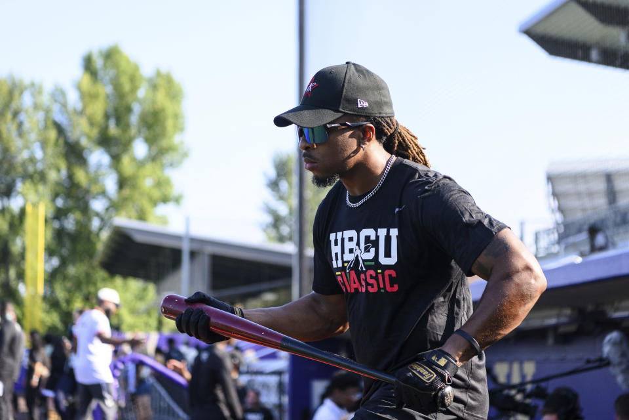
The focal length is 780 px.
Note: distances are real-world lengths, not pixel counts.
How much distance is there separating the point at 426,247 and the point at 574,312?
16.0ft

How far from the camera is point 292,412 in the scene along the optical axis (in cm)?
967

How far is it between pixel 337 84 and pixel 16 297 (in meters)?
37.7

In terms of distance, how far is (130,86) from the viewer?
37.6 m

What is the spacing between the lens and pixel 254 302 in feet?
113

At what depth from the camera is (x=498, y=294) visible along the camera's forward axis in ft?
7.98

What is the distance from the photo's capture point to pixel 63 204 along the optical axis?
119 ft

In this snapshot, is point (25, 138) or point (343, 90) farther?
point (25, 138)

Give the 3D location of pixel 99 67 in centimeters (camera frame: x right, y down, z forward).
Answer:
(-1052, -695, 3806)

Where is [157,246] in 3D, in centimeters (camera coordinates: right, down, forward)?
(-585, 136, 2895)

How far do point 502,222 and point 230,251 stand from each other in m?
23.7

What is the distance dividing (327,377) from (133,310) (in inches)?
1150

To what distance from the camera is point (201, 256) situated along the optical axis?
2688 centimetres

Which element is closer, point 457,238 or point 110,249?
point 457,238

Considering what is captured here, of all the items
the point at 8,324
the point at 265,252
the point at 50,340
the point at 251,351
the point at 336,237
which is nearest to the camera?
the point at 336,237

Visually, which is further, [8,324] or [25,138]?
[25,138]

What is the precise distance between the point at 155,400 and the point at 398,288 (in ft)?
34.3

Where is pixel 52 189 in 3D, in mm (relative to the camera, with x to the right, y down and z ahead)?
(-12268, -934, 36312)

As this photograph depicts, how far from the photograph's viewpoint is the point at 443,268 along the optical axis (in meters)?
2.79

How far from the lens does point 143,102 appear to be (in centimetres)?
3762

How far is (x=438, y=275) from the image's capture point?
2791 millimetres

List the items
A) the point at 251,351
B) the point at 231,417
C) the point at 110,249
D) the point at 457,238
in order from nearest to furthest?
the point at 457,238
the point at 231,417
the point at 251,351
the point at 110,249

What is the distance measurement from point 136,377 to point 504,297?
484 inches
